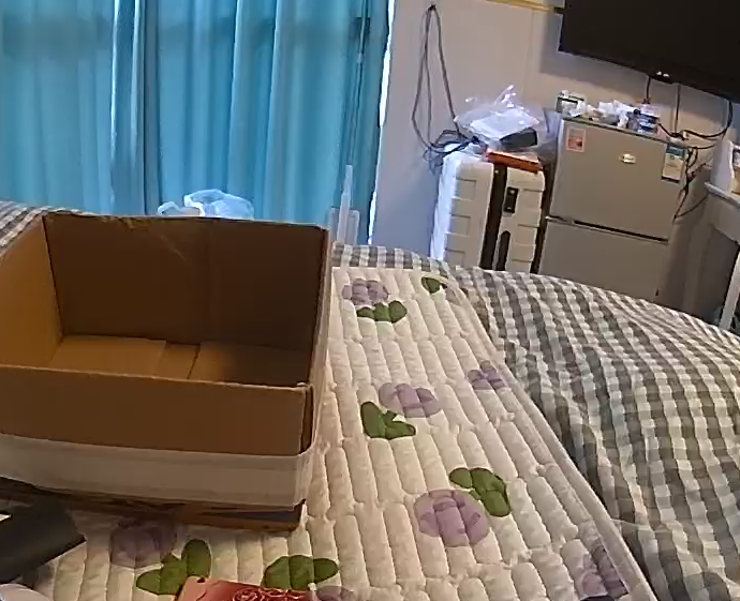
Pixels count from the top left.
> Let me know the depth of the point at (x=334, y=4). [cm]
212.6cm
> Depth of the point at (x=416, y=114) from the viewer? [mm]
2149mm
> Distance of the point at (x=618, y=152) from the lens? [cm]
175.3cm
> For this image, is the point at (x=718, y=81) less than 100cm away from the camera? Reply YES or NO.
NO
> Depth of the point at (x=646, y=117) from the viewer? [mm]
1772mm
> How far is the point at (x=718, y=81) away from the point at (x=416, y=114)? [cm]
103.9cm
